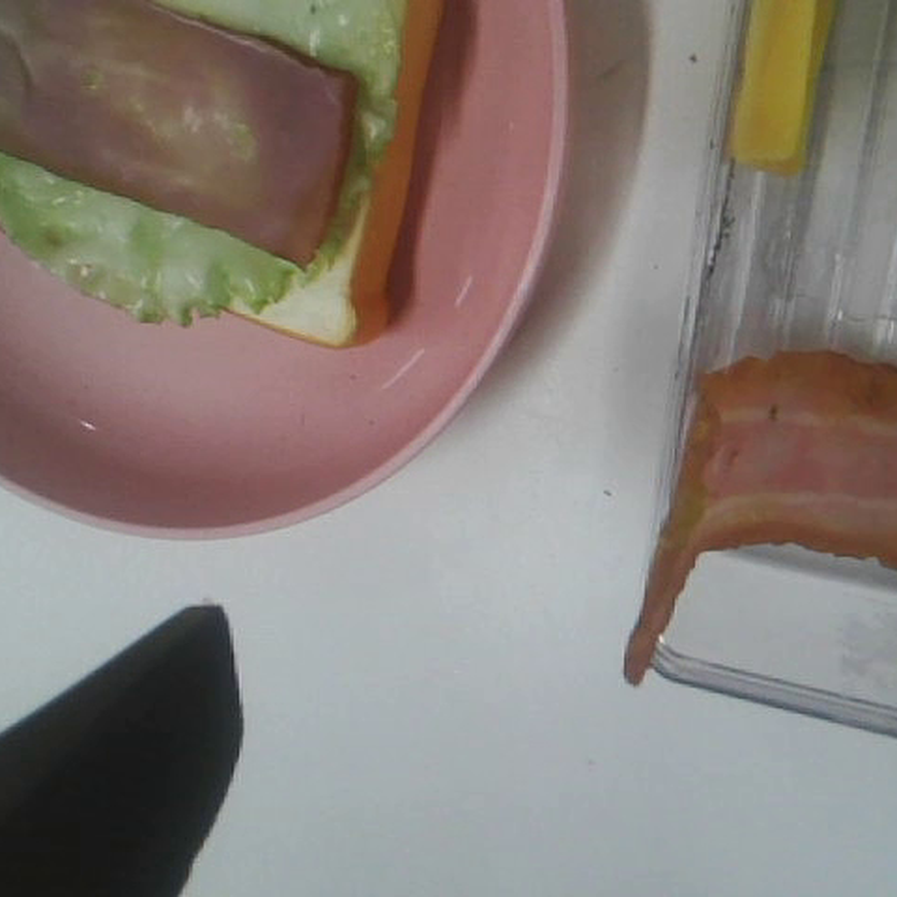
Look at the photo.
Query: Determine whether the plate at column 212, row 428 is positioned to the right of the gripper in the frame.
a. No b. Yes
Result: a.
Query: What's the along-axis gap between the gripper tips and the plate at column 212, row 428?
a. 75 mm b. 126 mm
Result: b.
